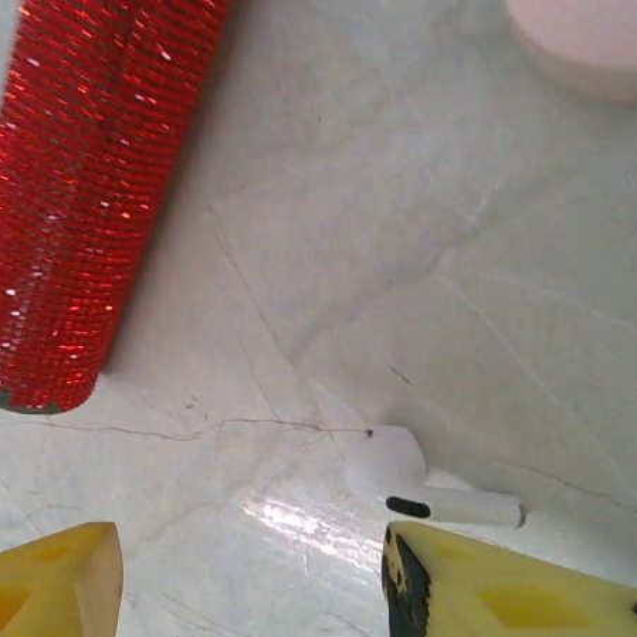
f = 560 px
Which way would a fan aimed from the white earbud at (x=419, y=480) at the red microphone push the air, left or right as seen by the camera? left
For a loop over y counting down from height-1 in top-left-origin pixel coordinates, which is reached first, the white earbud at (x=419, y=480) or the red microphone? the white earbud
Cropping away the half of the image without the red microphone, which half would be kept, left or right? left
